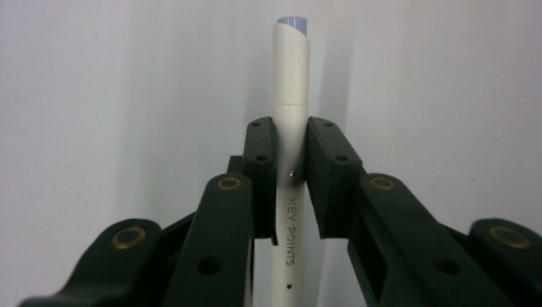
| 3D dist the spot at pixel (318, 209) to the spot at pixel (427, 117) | 3.3 in |
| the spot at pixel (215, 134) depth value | 5.9 in |
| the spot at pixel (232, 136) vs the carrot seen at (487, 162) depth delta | not found |
